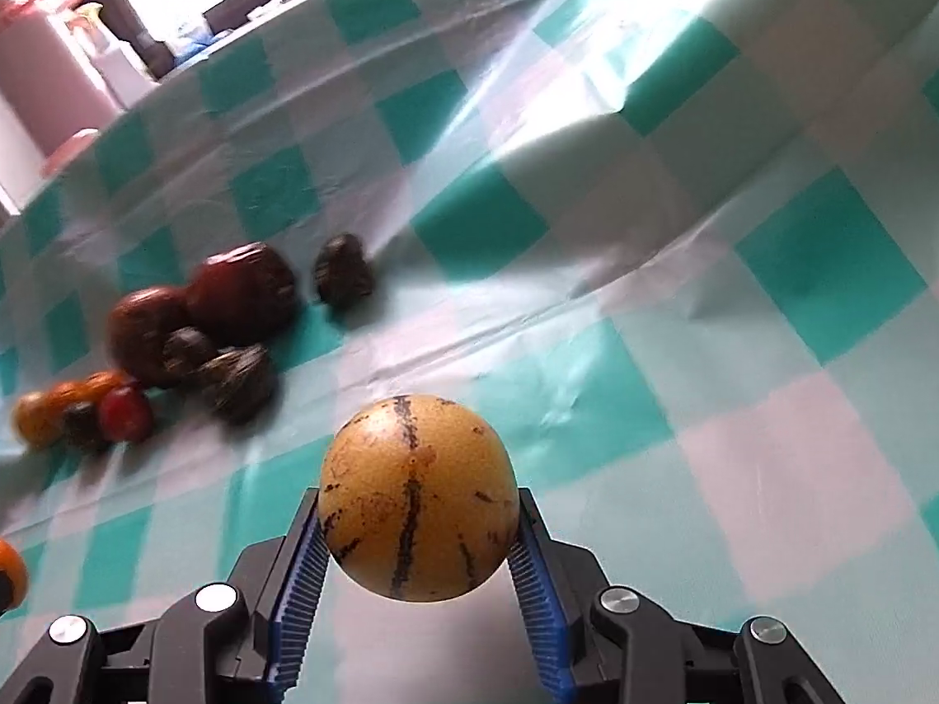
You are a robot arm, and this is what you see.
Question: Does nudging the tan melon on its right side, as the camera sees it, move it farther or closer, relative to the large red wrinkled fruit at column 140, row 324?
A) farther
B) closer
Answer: B)

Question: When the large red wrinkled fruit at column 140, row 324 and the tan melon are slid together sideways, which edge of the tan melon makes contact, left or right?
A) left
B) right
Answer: A)

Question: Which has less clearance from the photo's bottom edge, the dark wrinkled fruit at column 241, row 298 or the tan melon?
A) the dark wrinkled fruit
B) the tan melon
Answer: B)

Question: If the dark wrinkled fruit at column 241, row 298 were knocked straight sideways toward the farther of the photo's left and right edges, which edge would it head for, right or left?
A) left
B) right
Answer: B)

